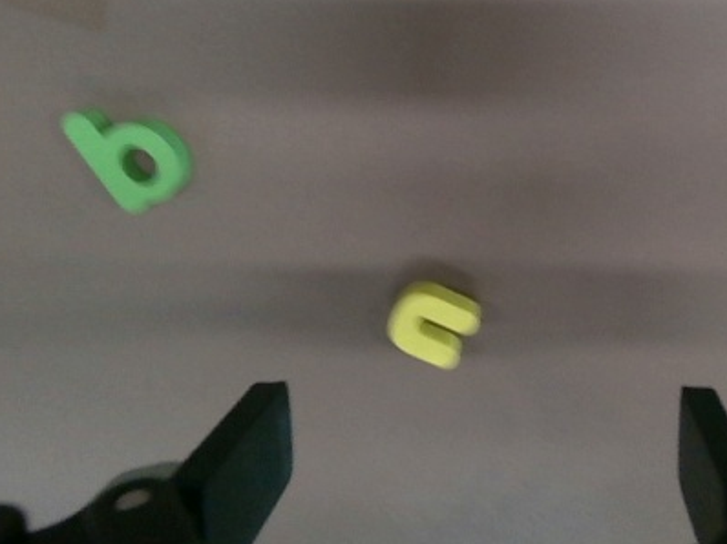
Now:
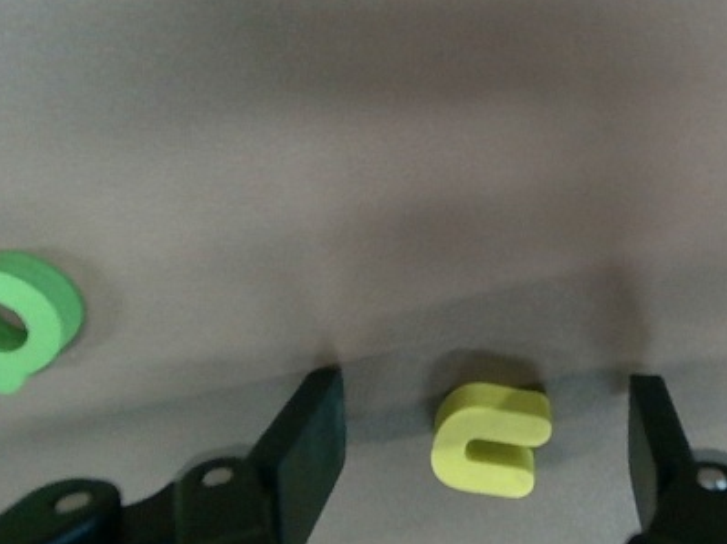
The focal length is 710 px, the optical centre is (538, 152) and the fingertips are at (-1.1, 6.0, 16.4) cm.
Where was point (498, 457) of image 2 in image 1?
[437, 335]
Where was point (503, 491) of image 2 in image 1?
[436, 362]
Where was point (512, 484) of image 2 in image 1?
[443, 358]
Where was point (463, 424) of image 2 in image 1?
[416, 305]
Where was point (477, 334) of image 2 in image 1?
[442, 249]
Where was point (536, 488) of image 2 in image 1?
[460, 364]
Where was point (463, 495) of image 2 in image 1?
[406, 356]
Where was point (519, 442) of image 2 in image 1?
[455, 329]
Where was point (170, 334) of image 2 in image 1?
[242, 202]
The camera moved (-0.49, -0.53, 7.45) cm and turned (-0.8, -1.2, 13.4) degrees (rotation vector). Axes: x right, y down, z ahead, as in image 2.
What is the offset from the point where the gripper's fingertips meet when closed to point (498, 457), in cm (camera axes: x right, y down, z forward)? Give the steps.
In image 1: (437, 335)
Lens distortion: small
Without the rotation = (437, 335) rotated by (0.8, 1.2, -13.4) degrees = (496, 341)
Parallax in y = 341 - 457 = -116 px
Pixels from centre = 341 - 152 = 189 px
Depth = (focal length · move down - pixels from centre · move ahead) / parallax = (710 · (-0.53) - 189 · 7.45) / (-116) = (-376.3 - 1408.05) / (-116) = -1784.35 / (-116) = 15.4 cm
Right of the camera = (x - centre x) · depth / focal length = (498 - 538) · 15.4 / 710 = -0.9 cm
Down from the camera = (y - centre y) · depth / focal length = (457 - 152) · 15.4 / 710 = 6.6 cm
Offset = (right, down, depth) - fingertips = (-0.9, 6.6, 15.4) - (-1.1, 6.0, 16.4) = (0.2, 0.6, -1.0) cm
Between the fingers? yes
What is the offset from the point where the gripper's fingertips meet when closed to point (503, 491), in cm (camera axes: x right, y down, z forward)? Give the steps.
In image 1: (436, 362)
Lens distortion: small
Without the rotation = (436, 362) rotated by (0.8, 1.2, -13.4) degrees = (501, 367)
Parallax in y = 367 - 491 = -124 px
Pixels from centre = 367 - 152 = 215 px
Depth = (focal length · move down - pixels from centre · move ahead) / parallax = (710 · (-0.53) - 215 · 7.45) / (-124) = (-376.3 - 1601.75) / (-124) = -1978.05 / (-124) = 16.0 cm
Right of the camera = (x - centre x) · depth / focal length = (503 - 538) · 16.0 / 710 = -0.8 cm
Down from the camera = (y - centre y) · depth / focal length = (491 - 152) · 16.0 / 710 = 7.6 cm
Offset = (right, down, depth) - fingertips = (-0.8, 7.6, 16.0) - (-1.1, 6.0, 16.4) = (0.3, 1.6, -0.4) cm
Between the fingers? maybe
